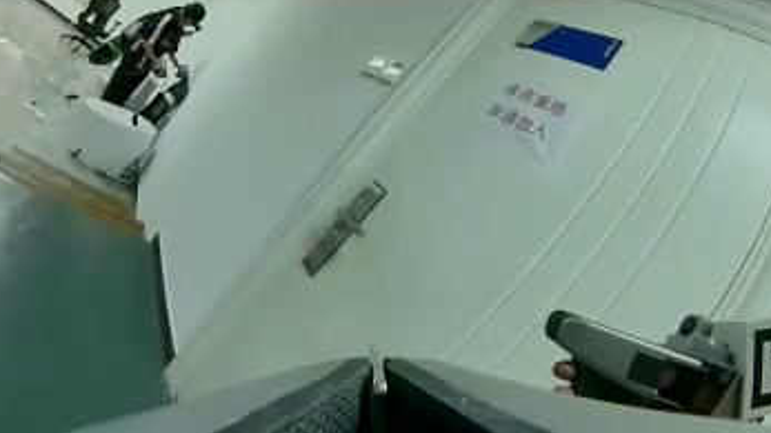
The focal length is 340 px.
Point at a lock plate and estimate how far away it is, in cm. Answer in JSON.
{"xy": [345, 229], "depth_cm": 97.1}
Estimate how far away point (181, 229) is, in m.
1.67
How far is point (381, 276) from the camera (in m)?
0.84
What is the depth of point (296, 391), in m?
0.08
